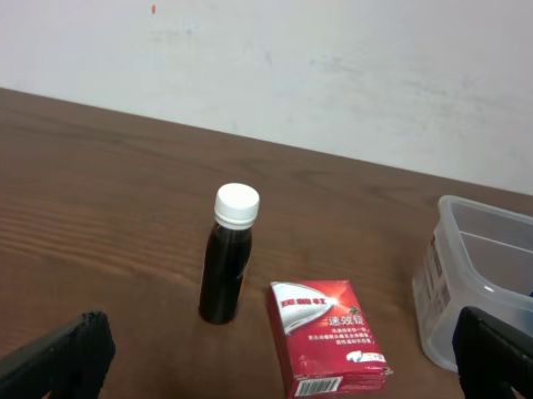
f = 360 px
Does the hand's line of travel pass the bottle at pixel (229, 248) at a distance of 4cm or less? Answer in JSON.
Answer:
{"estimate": false}
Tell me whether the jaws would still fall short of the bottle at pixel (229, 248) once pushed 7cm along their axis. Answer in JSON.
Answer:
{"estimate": true}
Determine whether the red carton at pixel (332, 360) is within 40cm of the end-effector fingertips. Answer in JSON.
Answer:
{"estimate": true}
